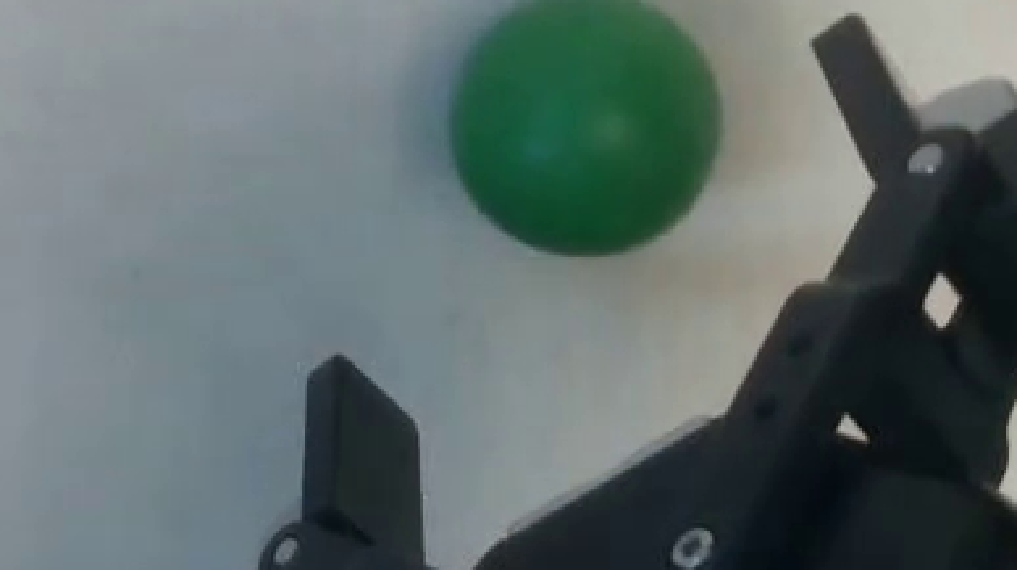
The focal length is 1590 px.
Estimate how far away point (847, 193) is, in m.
0.292
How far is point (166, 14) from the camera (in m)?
0.282
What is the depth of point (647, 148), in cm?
24.5
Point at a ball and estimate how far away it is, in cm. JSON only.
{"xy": [582, 119], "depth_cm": 24.3}
